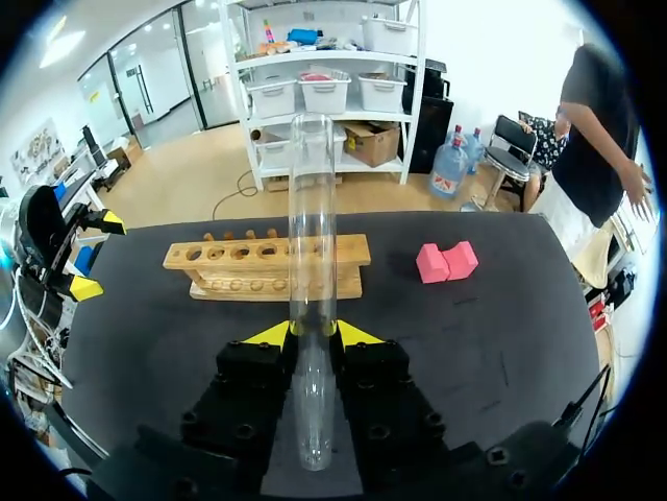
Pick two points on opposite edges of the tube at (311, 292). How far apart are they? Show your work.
Physical size ≈ 2.0 cm
Edges: (291, 292), (336, 292)
Apparent size = 336 - 291 = 45 px
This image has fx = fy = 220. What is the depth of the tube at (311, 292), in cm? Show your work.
Distance from the camera = focal length · physical size / apparent size = 220 · 2.0 / 45 = 9.8 cm
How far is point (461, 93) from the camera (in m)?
1.296
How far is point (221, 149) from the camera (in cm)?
225.3
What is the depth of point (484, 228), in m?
0.348
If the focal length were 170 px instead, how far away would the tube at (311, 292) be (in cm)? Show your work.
Distance from the camera = focal length · physical size / apparent size = 170 · 2.0 / 45 = 7.6 cm
